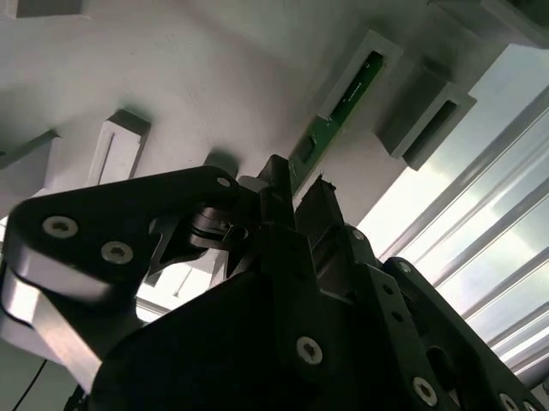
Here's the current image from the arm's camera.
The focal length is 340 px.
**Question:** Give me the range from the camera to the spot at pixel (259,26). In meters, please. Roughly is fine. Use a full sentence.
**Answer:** The spot at pixel (259,26) lies at roughly 0.14 m from the camera.

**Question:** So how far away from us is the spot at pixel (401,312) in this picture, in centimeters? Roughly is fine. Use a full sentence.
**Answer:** The distance between the lens and the spot at pixel (401,312) is 8 cm.

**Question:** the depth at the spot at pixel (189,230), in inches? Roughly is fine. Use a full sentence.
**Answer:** From the lens, the spot at pixel (189,230) is about 4 in away.

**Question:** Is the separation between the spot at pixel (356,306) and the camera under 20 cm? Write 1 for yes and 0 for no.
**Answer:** 1

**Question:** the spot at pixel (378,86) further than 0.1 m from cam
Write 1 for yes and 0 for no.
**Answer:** 1

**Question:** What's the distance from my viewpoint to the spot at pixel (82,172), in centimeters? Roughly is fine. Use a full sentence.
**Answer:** From where the picture was taken, the spot at pixel (82,172) is about 18 cm away.

